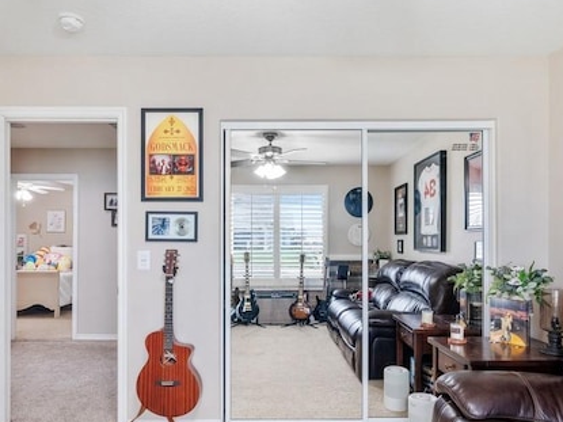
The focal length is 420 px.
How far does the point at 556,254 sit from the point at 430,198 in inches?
34.3

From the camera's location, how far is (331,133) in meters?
2.93

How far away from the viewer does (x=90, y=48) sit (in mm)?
2707

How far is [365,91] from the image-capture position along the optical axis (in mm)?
2867

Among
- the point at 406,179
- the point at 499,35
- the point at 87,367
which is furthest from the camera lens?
the point at 87,367

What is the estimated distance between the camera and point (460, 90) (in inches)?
113

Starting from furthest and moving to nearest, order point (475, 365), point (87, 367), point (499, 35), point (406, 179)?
point (87, 367)
point (406, 179)
point (499, 35)
point (475, 365)

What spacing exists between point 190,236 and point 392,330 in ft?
5.18

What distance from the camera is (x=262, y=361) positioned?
9.69 ft

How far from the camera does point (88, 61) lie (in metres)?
2.82

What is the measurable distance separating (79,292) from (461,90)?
4.65 m

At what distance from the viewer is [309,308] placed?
10.4ft

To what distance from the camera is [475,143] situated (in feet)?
9.68

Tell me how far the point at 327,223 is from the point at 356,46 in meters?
1.18

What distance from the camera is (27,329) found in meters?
5.57

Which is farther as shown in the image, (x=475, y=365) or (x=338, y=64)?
(x=338, y=64)

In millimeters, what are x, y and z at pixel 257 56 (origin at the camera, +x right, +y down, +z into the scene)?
(-164, -1005, 2848)

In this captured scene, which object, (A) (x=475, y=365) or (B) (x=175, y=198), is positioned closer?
(A) (x=475, y=365)

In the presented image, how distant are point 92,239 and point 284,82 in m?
3.51

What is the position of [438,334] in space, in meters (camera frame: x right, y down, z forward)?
(1.08, 0.85, 2.84)

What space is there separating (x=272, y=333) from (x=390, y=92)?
6.15 ft

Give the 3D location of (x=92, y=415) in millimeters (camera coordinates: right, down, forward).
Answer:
(-1345, 1462, 2844)

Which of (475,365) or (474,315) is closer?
(475,365)
